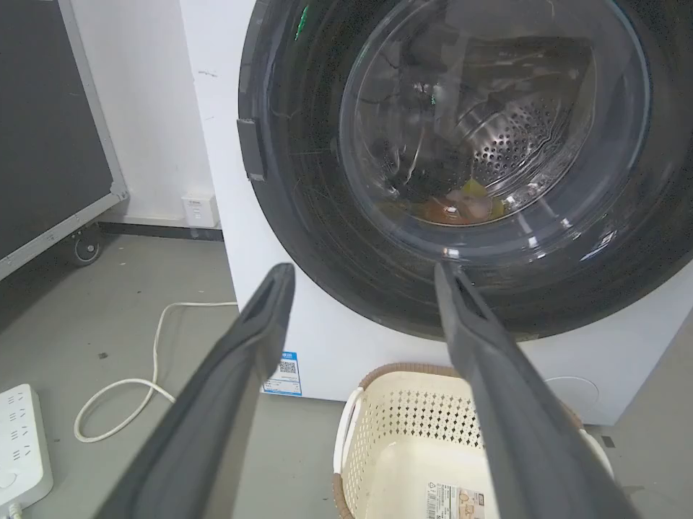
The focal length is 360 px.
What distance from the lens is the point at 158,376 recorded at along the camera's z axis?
0.722m

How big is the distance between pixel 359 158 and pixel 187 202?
0.848 meters

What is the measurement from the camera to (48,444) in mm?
609

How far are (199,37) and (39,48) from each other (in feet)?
2.477

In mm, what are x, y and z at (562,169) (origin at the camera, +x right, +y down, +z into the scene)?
(251, -104, 388)

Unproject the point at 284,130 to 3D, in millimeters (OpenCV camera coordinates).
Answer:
(-63, -130, 356)

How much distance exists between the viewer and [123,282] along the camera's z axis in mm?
1008

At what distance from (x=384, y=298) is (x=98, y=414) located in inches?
23.16

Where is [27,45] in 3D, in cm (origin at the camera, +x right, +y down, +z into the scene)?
(-70.1, -47.0, 76.1)

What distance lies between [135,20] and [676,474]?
4.739 feet

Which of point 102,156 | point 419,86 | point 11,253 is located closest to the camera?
point 419,86

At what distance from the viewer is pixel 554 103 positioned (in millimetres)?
353

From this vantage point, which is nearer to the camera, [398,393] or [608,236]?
[608,236]

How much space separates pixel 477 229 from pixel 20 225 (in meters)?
0.980

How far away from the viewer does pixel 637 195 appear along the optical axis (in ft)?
1.122

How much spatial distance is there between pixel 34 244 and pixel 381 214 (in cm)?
88.5

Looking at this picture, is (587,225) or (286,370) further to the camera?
(286,370)

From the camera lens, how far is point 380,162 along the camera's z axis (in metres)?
0.413

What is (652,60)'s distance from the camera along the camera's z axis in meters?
0.292

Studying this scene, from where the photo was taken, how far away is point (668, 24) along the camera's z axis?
260mm

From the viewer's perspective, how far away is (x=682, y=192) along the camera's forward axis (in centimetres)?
31.1

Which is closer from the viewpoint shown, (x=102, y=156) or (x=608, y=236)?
(x=608, y=236)

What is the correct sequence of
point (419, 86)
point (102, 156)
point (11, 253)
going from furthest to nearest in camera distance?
point (102, 156) → point (11, 253) → point (419, 86)
